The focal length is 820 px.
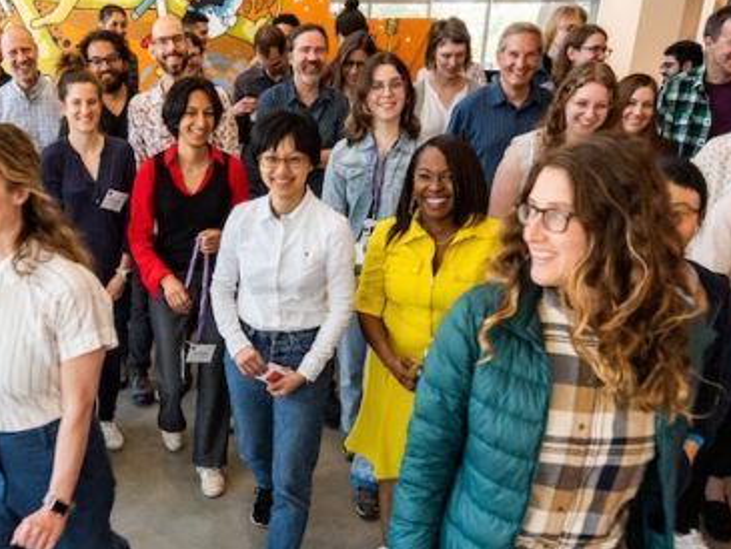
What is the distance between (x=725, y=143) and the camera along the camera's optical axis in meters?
3.80

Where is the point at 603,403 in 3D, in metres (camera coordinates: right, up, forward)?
(0.45, -0.26, 1.63)

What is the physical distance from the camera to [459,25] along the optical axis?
489 centimetres

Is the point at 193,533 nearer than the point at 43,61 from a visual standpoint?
Yes

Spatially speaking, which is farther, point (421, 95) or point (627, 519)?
point (421, 95)

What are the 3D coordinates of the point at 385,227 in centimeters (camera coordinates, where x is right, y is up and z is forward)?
(5, 15, 288)

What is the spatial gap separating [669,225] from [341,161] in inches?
90.3

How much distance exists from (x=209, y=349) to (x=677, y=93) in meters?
3.05

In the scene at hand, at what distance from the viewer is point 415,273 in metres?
2.77

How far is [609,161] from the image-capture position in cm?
160

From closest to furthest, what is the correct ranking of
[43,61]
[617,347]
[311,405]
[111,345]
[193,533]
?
[617,347] < [111,345] < [311,405] < [193,533] < [43,61]

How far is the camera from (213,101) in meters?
3.51

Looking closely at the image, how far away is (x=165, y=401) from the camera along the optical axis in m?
3.93

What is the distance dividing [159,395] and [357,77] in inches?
73.7

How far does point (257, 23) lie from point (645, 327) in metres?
7.54

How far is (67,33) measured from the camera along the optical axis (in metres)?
8.40

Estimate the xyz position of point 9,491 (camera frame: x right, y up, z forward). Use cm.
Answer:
(-91, -55, 193)

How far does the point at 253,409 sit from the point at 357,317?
1.63ft

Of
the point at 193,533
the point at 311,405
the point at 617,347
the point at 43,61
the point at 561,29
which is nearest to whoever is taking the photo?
the point at 617,347

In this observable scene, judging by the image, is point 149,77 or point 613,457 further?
point 149,77

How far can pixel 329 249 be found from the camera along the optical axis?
9.06ft

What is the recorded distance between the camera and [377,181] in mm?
3781

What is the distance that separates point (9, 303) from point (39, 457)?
1.31 ft
